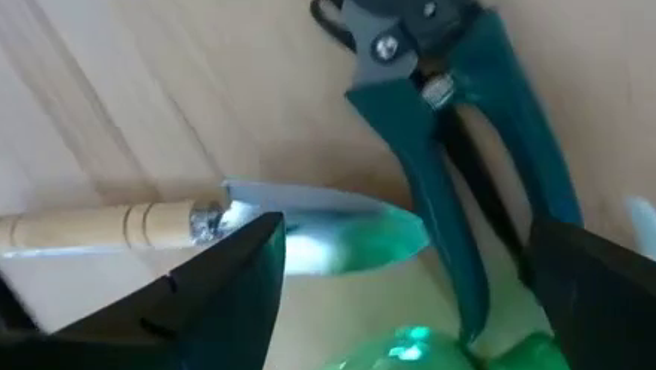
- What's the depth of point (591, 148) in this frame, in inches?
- 5.7 inches
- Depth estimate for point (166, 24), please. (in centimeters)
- 16.4 centimeters
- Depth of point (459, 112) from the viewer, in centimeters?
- 14.7 centimeters
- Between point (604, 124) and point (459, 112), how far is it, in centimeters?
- 4.4 centimeters
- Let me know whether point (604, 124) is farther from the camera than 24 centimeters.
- no
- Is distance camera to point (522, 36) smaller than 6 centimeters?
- no
